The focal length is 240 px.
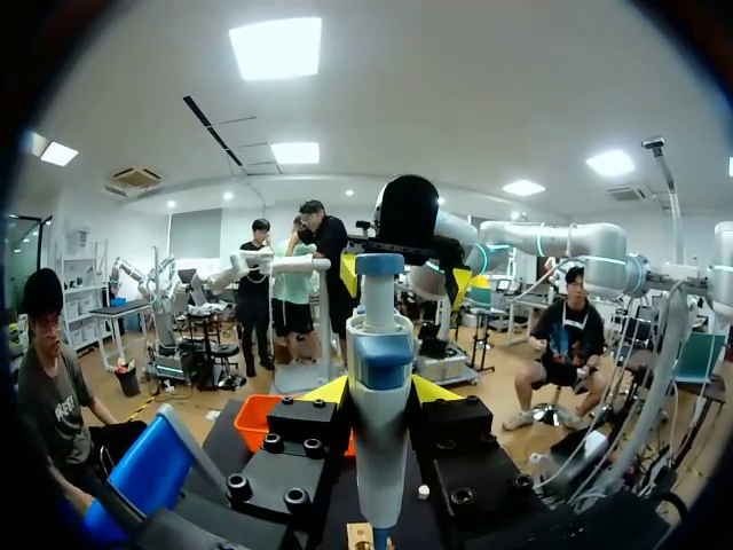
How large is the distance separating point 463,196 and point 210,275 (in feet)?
14.388

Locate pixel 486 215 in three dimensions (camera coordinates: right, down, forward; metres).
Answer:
(2.888, -1.866, 5.813)

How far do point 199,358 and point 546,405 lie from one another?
3530 mm

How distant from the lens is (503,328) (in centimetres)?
425.9

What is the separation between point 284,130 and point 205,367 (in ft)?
8.743

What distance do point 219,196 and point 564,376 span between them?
5556 mm

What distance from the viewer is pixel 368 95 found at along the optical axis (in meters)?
1.606

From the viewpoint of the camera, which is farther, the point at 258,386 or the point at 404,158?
the point at 404,158

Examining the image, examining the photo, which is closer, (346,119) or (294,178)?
(346,119)

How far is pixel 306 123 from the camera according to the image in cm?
200.2

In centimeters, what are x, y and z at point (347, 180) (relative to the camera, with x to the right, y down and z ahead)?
(-47.3, -169.0, 360.7)

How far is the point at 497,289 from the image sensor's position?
14.617 ft

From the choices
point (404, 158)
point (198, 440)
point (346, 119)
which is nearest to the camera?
point (198, 440)

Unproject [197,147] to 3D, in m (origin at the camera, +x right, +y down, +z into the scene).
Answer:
(-2.136, -1.655, 1.935)

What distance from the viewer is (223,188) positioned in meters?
3.338

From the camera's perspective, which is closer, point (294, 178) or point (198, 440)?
point (198, 440)

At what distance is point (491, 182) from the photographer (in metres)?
3.614

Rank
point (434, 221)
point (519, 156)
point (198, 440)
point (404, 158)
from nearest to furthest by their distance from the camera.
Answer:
1. point (434, 221)
2. point (198, 440)
3. point (519, 156)
4. point (404, 158)

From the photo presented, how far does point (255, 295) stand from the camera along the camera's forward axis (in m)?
2.344

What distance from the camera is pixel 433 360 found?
216.6cm

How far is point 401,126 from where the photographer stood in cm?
215.2

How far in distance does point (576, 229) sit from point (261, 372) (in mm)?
2890

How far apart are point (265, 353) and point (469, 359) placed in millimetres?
2416
